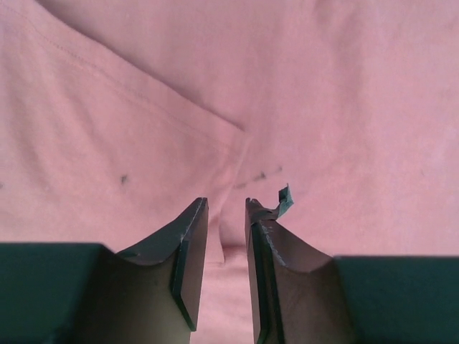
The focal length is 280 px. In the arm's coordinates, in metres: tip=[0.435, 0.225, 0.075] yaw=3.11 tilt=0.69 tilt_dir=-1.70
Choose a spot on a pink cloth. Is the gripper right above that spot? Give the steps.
Pink cloth: pixel (325, 97)
Spot straight below the gripper: (220, 182)
Offset right in the picture ~ 0.074 m
Offset up in the picture ~ 0.060 m
Picture right, in the arm's axes = (cos(yaw), sin(yaw)) = (cos(3.11), sin(3.11)) = (-1.000, 0.032)
Picture up, in the arm's axes = (-sin(yaw), cos(yaw)) = (-0.032, -1.000)
Move = offset right * picture right + offset up * picture up = 0.074 * (-1.000, 0.032) + 0.060 * (-0.032, -1.000) = (-0.076, -0.058) m
Target = tip + move = (0.435, 0.225) + (-0.076, -0.058) = (0.359, 0.167) m
Length of the move = sqrt((-0.076)**2 + (-0.058)**2) = 0.096 m
Lined up (within 0.02 m)? 0.096 >= 0.02, so no
